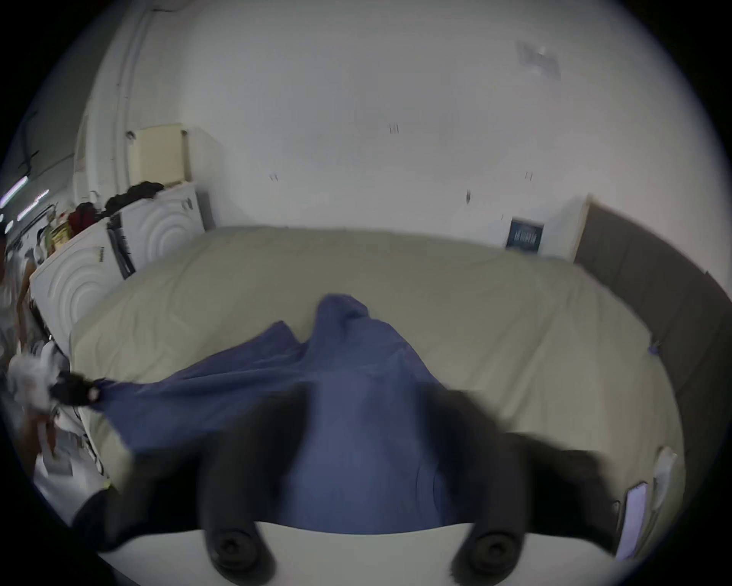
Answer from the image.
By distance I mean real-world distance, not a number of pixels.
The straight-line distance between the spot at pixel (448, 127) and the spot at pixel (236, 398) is 110.5 cm.
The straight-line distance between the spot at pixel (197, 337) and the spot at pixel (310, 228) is 86.7 cm.
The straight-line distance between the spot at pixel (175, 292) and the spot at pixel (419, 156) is 106.0 cm.
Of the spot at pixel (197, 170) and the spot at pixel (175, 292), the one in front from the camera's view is the spot at pixel (175, 292).
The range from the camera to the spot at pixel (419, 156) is 79.9 cm.
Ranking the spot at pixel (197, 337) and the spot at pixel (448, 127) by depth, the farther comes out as the spot at pixel (448, 127).
